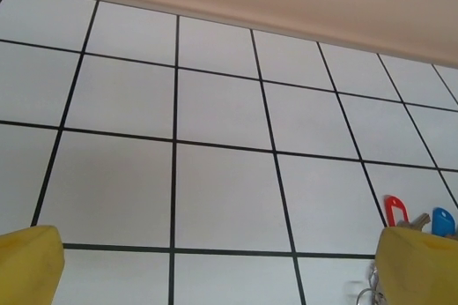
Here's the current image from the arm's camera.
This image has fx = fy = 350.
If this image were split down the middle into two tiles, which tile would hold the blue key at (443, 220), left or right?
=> right
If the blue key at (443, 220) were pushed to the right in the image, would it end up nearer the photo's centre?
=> no
